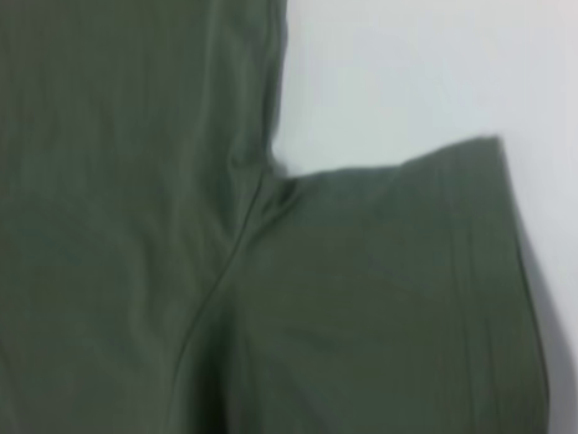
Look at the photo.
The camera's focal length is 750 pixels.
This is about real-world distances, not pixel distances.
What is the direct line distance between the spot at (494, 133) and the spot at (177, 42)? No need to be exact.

0.15 m

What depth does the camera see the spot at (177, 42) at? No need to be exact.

0.35 m

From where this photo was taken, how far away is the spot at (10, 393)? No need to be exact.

0.33 m

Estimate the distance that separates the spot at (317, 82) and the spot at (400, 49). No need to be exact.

0.04 m

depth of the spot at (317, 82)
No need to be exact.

0.31 m

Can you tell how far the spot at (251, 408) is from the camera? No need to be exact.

0.28 m

